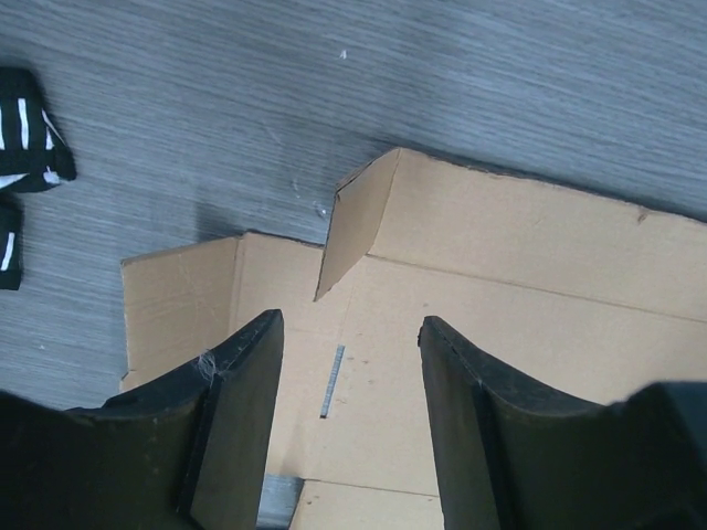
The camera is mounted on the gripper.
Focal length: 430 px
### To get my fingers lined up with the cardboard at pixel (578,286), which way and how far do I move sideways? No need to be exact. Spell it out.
thirteen centimetres to the right

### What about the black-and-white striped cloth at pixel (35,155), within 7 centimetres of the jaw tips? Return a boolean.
false

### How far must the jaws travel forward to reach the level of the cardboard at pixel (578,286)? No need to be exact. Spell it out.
six centimetres

